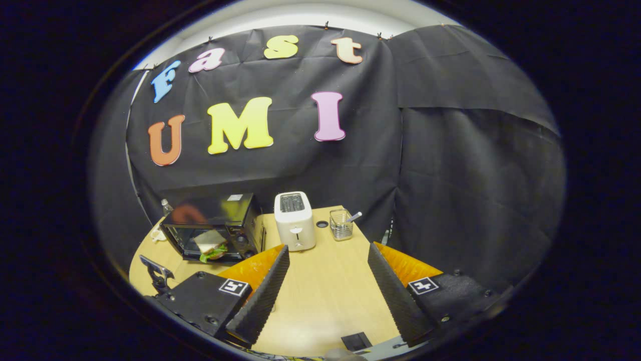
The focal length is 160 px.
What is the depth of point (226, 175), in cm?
72.6
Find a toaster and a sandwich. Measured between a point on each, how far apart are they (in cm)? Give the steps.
Toaster: pixel (295, 221), depth ≈ 47.8 cm
Sandwich: pixel (211, 245), depth ≈ 37.6 cm
Difference across the image ≈ 27.5 cm
Depth difference = 47.8 − 37.6 = 10.2 cm
Straight-line distance = √(difference across the image² + depth difference²) = √(27.5² + 10.2²) = 29.3 cm
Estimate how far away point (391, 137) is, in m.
0.881
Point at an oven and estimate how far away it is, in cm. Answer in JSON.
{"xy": [213, 225], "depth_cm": 36.7}
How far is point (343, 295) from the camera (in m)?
0.332
